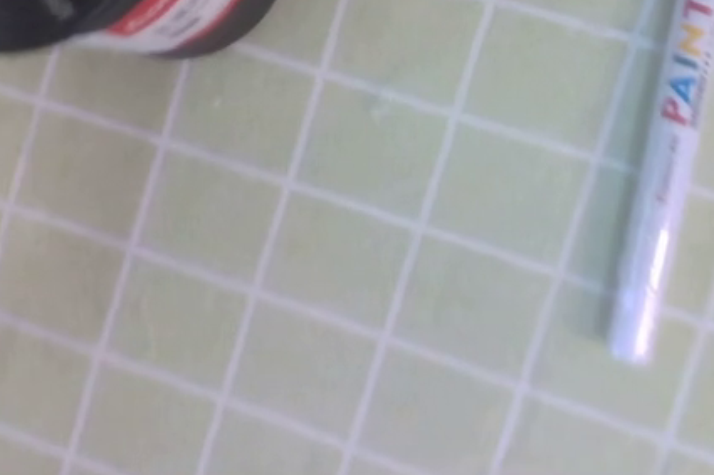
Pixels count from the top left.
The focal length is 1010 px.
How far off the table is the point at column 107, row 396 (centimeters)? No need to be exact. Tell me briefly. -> Relative to the table, the height of the point at column 107, row 396 is 0 centimeters.
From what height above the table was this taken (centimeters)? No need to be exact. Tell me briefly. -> The lens's height over the table is 33 centimeters.
